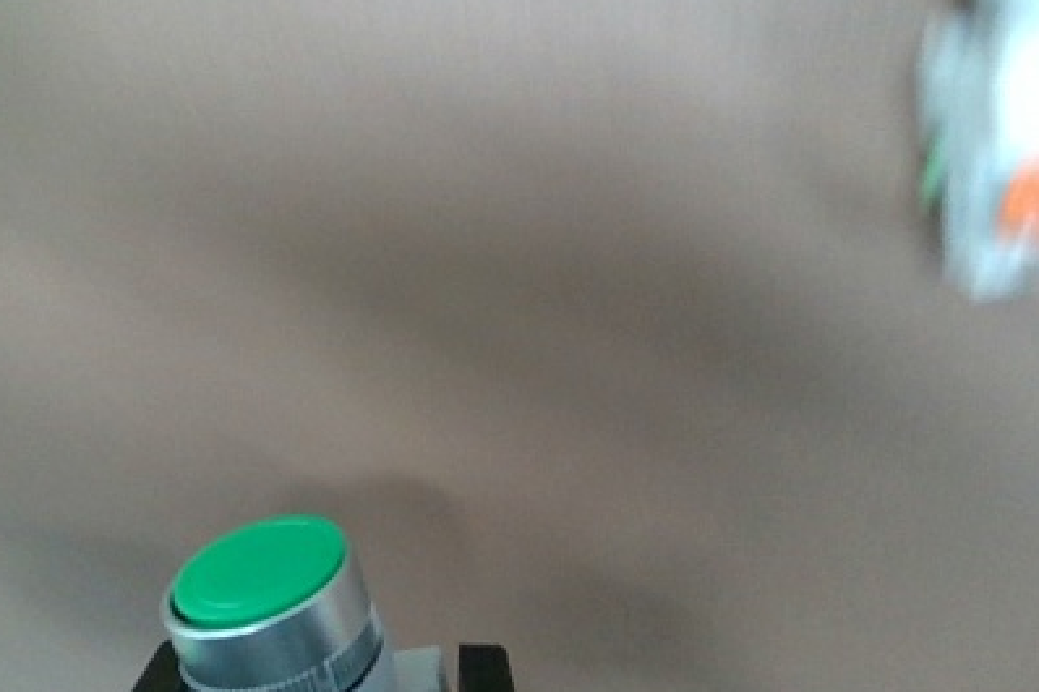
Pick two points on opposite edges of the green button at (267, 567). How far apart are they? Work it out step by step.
Actual size ≈ 2.5 cm
Edge pixels: (177, 612), (341, 531)
Apparent size = √((341 − 177)² + (612 − 531)²) = 183 px
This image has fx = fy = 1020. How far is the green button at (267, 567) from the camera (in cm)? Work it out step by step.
Depth = focal length × actual size / apparent size = 1020 × 2.5 / 183 = 13.9 cm
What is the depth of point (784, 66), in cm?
15.4
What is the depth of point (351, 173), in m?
0.167
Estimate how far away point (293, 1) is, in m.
0.160
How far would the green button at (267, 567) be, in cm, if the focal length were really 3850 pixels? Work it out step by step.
Depth = focal length × actual size / apparent size = 3850 × 2.5 / 183 = 52.6 cm
